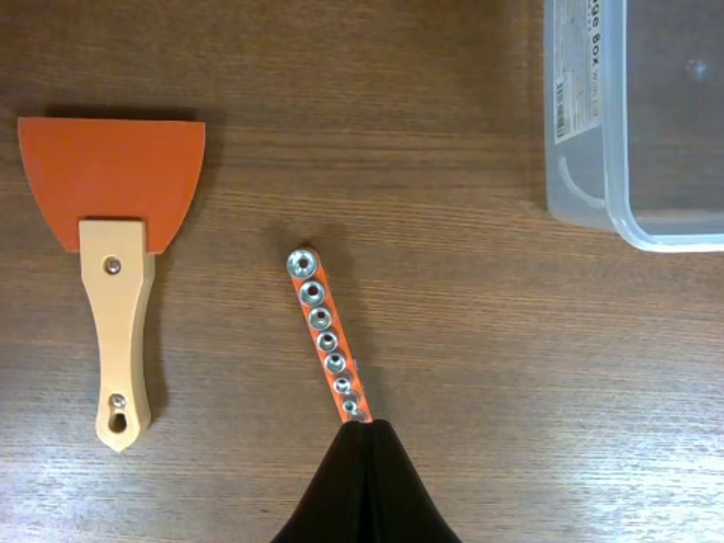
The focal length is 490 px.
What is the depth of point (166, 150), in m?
0.258
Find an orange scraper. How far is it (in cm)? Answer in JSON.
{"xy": [113, 171], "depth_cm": 25.9}
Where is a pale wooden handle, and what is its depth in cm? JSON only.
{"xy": [116, 258], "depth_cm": 26.1}
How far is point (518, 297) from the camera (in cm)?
28.3
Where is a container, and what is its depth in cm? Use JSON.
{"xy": [699, 85], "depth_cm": 27.2}
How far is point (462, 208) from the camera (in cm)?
27.7
